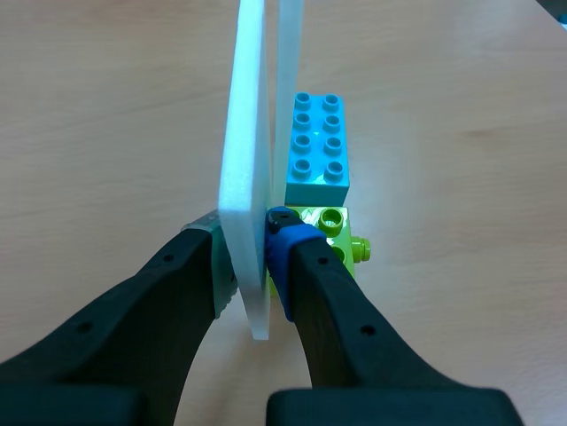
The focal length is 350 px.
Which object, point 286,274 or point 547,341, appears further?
point 547,341

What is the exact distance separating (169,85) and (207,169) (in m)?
0.08

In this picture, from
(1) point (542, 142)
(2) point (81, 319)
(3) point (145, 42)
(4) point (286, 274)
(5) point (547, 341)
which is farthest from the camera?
(3) point (145, 42)

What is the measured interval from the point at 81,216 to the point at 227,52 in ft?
0.52

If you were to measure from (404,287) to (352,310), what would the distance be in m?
0.11

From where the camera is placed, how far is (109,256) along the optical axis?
17.4 cm

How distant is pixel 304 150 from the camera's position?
0.588 feet

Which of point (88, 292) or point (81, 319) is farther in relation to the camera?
point (88, 292)

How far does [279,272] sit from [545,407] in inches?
5.43

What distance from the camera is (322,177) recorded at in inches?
6.86

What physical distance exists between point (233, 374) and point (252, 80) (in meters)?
0.12

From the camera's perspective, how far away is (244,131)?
7.7cm

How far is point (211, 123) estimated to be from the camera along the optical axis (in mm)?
223

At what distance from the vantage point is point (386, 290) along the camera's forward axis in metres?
0.17

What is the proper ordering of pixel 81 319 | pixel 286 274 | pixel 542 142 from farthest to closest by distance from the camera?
pixel 542 142 → pixel 286 274 → pixel 81 319

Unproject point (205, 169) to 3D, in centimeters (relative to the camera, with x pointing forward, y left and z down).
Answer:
(20.4, 4.9, -2.4)

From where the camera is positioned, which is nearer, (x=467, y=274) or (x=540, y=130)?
(x=467, y=274)

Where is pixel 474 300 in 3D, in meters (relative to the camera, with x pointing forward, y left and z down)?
(0.170, -0.092, 0.044)

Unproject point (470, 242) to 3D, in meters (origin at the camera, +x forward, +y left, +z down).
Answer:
(0.185, -0.098, 0.017)

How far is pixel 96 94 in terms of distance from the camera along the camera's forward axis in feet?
0.77

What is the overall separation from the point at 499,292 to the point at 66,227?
0.742 ft

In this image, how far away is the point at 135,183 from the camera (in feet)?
0.65

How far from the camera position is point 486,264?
18.0 centimetres
